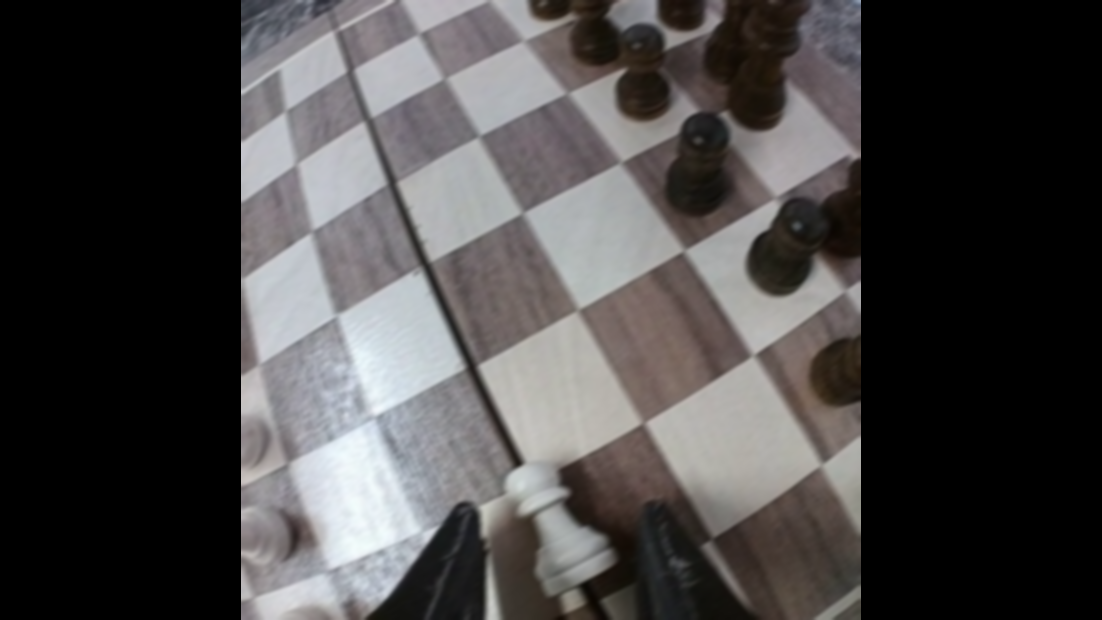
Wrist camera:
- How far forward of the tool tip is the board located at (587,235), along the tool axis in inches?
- about 2.2 in
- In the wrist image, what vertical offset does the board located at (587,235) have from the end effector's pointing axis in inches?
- up by 1.6 in
